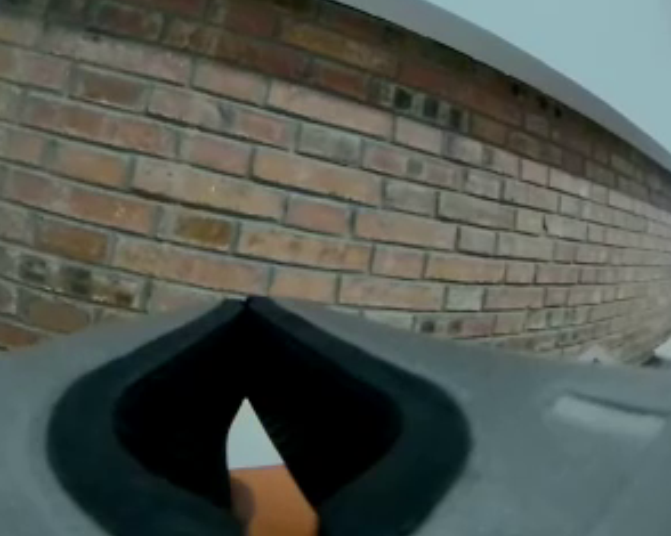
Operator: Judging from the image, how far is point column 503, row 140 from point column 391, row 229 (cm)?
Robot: 35.4
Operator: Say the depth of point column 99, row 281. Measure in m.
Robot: 0.448
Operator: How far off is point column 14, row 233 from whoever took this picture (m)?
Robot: 0.374
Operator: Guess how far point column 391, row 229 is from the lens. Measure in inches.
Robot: 25.3
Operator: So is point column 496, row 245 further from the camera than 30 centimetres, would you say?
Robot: Yes
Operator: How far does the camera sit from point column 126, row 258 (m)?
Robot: 0.457
